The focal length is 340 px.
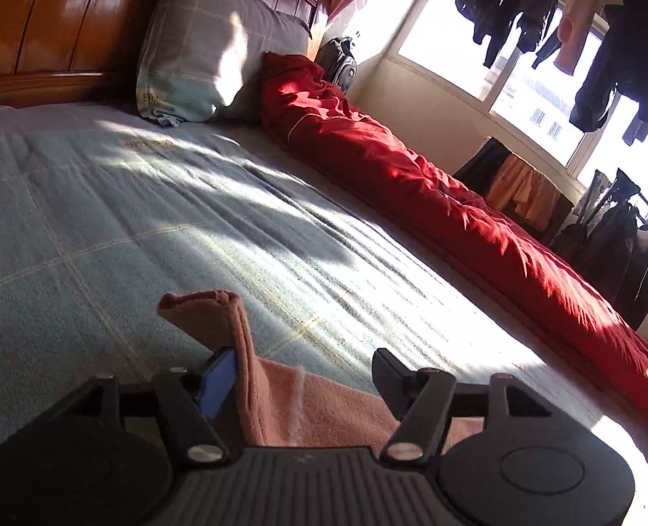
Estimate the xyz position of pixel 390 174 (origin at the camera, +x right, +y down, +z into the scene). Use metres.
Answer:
(0.146, -0.193, 0.714)

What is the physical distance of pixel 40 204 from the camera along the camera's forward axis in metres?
0.237

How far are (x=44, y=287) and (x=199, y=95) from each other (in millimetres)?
599

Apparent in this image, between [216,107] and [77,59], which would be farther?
[216,107]

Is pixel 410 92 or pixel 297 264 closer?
pixel 297 264

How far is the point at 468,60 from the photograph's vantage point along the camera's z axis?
6.324 ft

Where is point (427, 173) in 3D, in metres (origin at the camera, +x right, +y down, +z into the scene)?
(0.310, -0.267, 0.951)

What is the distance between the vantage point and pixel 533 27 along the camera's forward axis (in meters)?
1.345

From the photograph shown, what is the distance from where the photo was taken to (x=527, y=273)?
25.64 inches

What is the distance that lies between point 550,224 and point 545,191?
0.605 feet

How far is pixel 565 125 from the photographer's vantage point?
182.5cm

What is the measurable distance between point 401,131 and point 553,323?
189.0 cm

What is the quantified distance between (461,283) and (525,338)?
0.181 metres

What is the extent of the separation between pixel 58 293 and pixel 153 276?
8.5cm

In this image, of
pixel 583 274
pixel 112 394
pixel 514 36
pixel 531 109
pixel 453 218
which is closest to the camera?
pixel 112 394

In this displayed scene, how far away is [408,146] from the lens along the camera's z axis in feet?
7.206

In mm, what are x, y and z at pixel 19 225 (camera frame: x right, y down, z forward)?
(-264, -36, 205)

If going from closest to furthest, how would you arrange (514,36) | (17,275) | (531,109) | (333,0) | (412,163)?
(17,275)
(412,163)
(333,0)
(514,36)
(531,109)

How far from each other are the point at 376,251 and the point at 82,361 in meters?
0.448

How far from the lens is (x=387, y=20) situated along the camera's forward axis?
1.797 metres

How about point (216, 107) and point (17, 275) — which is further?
point (216, 107)

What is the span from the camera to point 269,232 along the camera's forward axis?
1.389 ft

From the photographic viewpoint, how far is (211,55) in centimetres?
60.0
